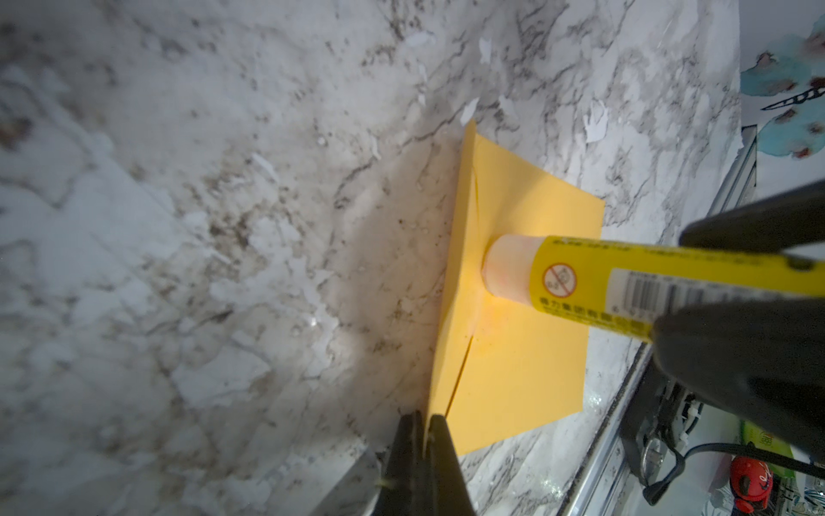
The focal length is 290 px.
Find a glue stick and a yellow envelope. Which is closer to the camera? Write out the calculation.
Glue stick: pixel (603, 284), depth: about 7.2 cm
Yellow envelope: pixel (508, 368), depth: about 11.3 cm
Compare the depths: 7.2 < 11.3
Answer: glue stick
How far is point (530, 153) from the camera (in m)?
0.118
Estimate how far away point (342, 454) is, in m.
0.084
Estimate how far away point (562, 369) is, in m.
0.137
